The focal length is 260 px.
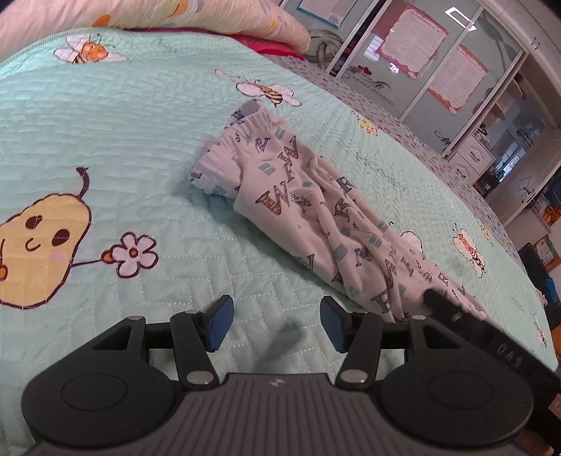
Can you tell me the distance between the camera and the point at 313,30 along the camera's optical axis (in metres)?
1.756

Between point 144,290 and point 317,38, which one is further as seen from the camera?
point 317,38

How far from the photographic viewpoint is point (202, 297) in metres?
0.149

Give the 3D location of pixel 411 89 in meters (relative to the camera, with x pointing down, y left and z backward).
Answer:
(-1.313, -1.200, -1.802)

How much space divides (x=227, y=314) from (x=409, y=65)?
248.0cm

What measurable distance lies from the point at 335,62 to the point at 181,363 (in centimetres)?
248.8

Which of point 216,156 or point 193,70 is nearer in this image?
point 216,156

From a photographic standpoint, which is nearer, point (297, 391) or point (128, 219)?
point (297, 391)

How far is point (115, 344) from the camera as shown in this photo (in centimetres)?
7.5

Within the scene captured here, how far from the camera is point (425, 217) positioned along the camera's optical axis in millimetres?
434

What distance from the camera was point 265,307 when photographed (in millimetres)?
165

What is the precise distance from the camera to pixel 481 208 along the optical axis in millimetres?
1034

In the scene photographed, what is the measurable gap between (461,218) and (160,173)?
0.753 metres

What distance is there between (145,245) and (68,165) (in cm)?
10.4

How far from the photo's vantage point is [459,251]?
0.428 m

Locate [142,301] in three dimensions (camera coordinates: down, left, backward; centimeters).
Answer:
(3.5, 7.4, -12.8)

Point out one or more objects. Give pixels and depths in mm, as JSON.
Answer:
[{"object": "red cloth", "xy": [266, 44], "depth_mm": 901}, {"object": "mint quilted bedspread", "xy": [141, 139], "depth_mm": 211}]

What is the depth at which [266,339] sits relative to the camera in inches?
5.91
